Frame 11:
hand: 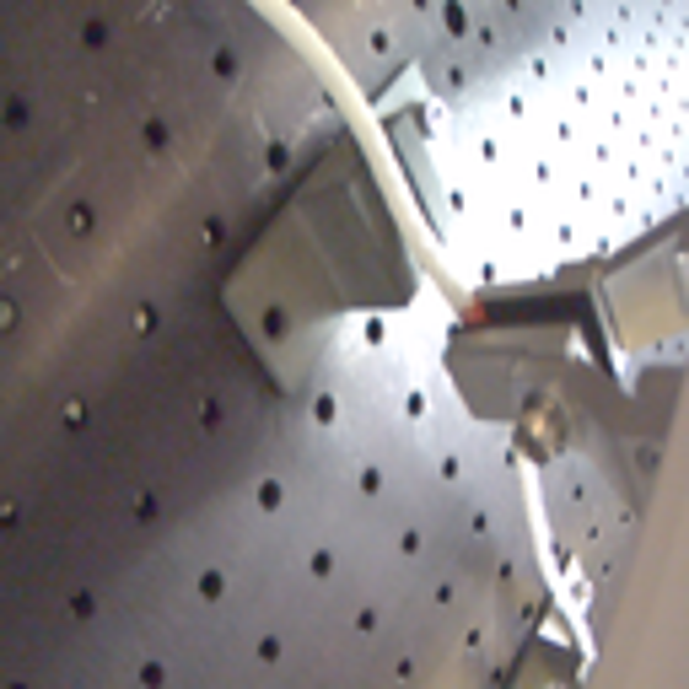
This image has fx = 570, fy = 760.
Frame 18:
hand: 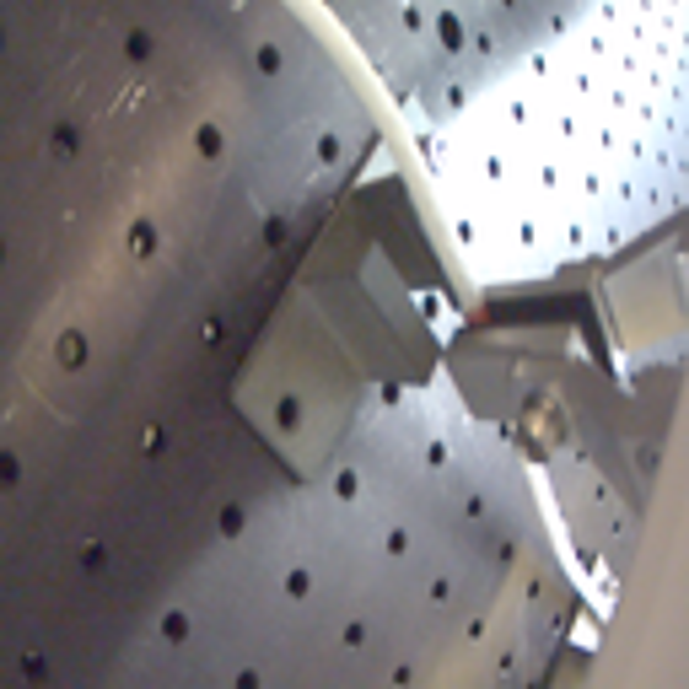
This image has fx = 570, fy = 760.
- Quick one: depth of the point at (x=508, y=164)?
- 18.7 cm
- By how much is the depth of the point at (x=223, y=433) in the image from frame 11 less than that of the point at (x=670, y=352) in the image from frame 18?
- 13.6 cm
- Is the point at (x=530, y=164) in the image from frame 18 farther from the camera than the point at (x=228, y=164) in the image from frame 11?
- yes
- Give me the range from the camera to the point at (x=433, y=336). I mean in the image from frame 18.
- 12.7 cm
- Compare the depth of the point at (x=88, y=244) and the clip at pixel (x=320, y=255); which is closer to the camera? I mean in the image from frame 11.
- the point at (x=88, y=244)
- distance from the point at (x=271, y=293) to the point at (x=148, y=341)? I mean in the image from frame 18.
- 3.2 cm
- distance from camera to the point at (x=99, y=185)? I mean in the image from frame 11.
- 11.7 cm
